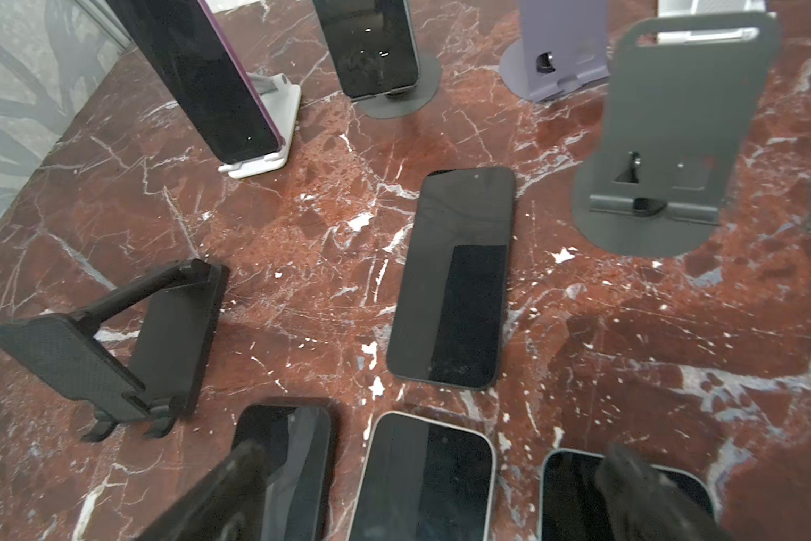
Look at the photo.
After a left-right flip of the image, is the purple-edged phone at (x=190, y=59) to the right or left of the dark green phone at (x=356, y=8)? Return JSON. -> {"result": "right"}
If a perception system reported the purple-edged phone at (x=190, y=59)'s side relative to the gripper in the camera view without error, which side would it report, left or right? Return JSON. -> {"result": "left"}
